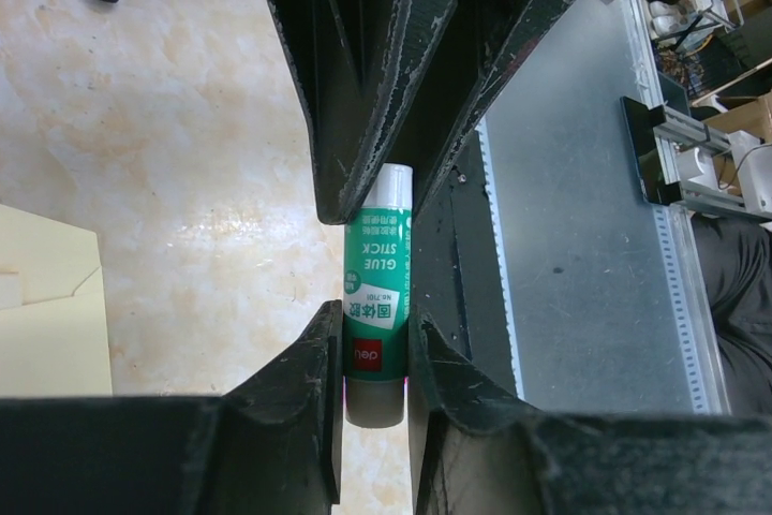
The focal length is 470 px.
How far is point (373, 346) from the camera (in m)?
0.126
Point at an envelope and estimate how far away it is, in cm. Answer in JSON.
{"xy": [25, 351], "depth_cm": 23.6}
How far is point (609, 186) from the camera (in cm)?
61.4
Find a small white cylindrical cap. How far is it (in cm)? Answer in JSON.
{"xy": [372, 396], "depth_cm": 12.7}
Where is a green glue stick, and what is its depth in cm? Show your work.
Position in the image: (379, 231)
Endpoints: (344, 295), (409, 296)
Span in the image = sqrt((409 - 344)**2 + (296 - 295)**2) = 65 px
Real span ~ 1.8 cm
Distance from the camera = focal length * real span / span in the image = 470 * 1.8 / 65 = 13.0 cm
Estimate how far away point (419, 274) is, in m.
0.397
